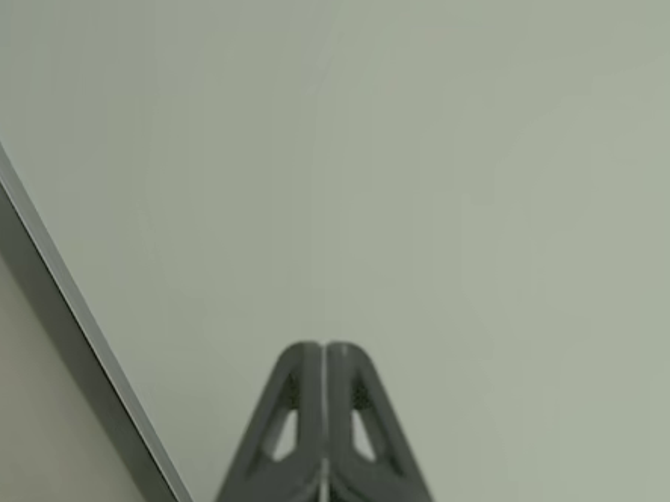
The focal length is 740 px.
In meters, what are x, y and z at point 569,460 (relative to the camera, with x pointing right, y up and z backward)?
(0.253, -0.225, -0.785)

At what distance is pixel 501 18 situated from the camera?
0.55 metres

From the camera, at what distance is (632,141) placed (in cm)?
58.9

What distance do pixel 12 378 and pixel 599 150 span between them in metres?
0.60

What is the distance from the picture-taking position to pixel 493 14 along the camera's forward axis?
1.811 ft

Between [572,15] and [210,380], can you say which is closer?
[572,15]

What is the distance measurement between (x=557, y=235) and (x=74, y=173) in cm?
42.9

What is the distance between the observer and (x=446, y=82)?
58.3 cm

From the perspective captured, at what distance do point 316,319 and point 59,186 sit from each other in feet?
0.89

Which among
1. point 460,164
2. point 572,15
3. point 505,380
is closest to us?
point 572,15

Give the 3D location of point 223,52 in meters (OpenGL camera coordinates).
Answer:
(-0.087, 0.156, -0.592)

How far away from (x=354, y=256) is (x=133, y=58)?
0.25 metres

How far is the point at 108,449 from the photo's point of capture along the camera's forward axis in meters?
0.88

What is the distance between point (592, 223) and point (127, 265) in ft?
1.40

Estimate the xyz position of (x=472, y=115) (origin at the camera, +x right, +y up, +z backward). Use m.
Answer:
(0.108, 0.106, -0.595)

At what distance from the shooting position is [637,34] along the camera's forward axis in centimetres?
54.6

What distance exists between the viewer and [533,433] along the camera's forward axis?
770 mm

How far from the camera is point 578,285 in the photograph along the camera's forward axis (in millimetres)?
667

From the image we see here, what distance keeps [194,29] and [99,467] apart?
1.771 ft

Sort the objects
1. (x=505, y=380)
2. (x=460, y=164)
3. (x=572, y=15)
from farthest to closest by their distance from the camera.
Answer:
(x=505, y=380) > (x=460, y=164) > (x=572, y=15)

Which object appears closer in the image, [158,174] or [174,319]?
[158,174]

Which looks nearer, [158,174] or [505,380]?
[158,174]

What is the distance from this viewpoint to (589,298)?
67.2 cm
